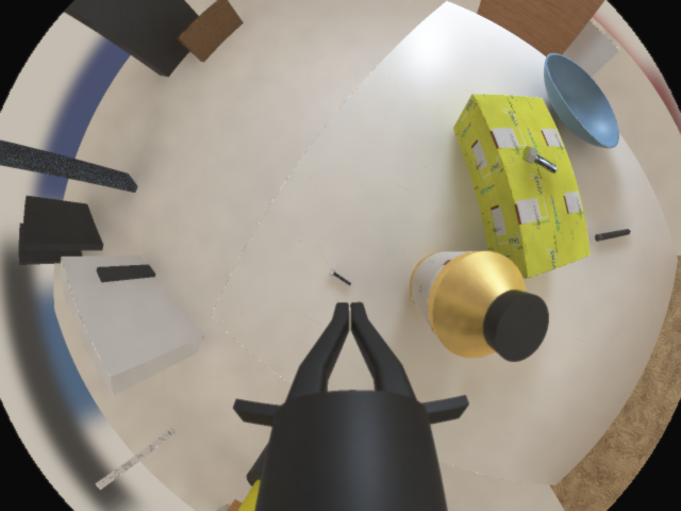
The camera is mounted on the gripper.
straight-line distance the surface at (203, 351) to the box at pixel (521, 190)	54.8 in.
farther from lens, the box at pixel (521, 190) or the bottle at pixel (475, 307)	The box.
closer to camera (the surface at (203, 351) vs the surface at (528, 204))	The surface at (528, 204).
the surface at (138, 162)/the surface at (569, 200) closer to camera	The surface at (569, 200).
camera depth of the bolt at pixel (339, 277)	8.7 in.
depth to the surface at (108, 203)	48.3 in.
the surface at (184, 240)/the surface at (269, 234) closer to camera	The surface at (269, 234).
